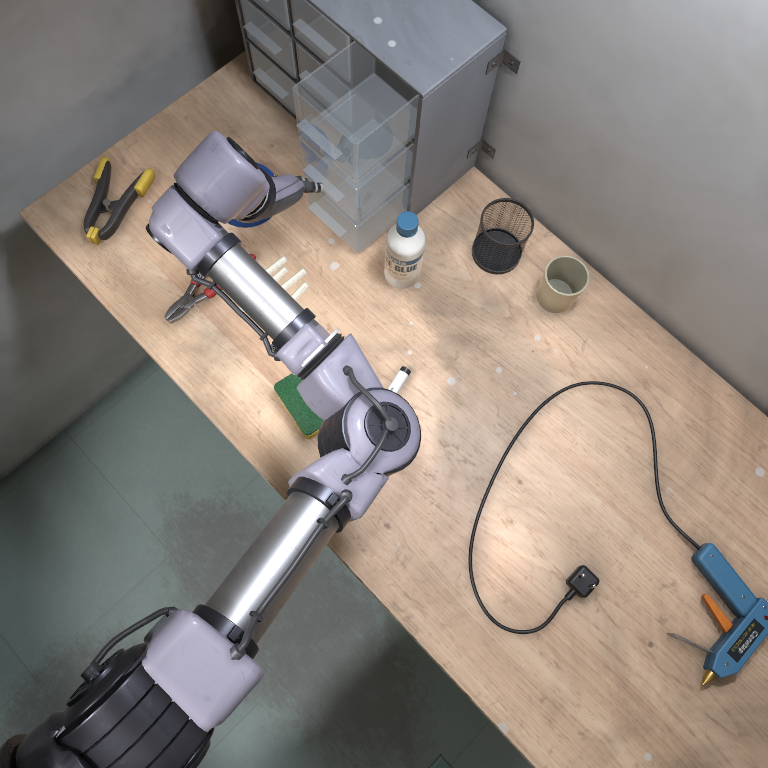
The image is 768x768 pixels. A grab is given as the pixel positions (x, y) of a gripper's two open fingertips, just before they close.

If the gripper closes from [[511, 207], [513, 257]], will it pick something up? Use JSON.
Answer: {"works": true}

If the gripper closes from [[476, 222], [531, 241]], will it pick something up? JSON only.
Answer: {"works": true}

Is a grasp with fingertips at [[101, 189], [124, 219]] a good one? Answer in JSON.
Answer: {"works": false, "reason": "too_narrow"}

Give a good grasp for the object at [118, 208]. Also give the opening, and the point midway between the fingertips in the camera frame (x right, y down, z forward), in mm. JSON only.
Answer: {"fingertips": [[89, 180], [118, 193]], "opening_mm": 56, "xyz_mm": [-468, -330, 1167]}

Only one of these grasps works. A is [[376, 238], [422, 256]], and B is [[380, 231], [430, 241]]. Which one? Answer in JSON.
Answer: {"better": "B", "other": "slips"}

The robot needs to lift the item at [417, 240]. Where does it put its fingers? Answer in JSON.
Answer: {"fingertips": [[378, 231], [432, 241]]}

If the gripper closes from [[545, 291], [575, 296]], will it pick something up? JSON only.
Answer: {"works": false, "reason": "too_narrow"}

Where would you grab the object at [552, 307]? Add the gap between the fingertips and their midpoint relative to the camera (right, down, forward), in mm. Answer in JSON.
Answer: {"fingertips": [[536, 270], [587, 298]], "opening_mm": 89, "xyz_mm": [277, -155, 1087]}

